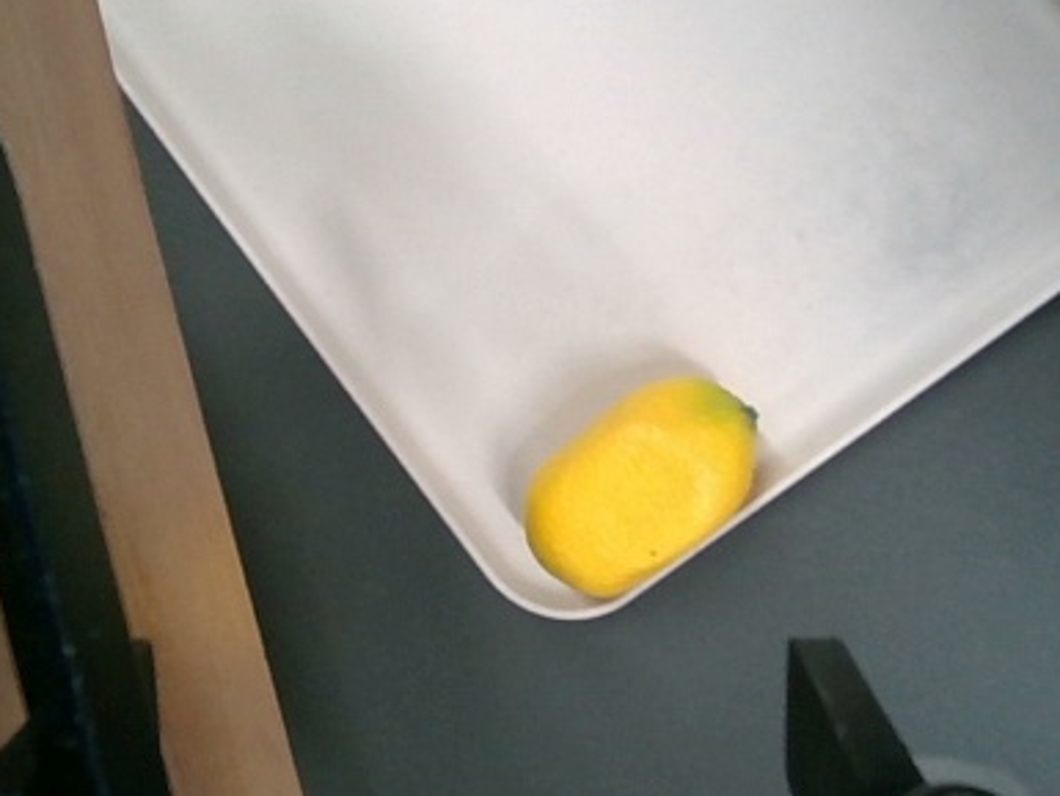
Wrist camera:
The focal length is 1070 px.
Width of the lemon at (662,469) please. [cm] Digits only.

4.8

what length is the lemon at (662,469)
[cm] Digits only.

8.2

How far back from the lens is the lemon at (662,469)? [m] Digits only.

0.327

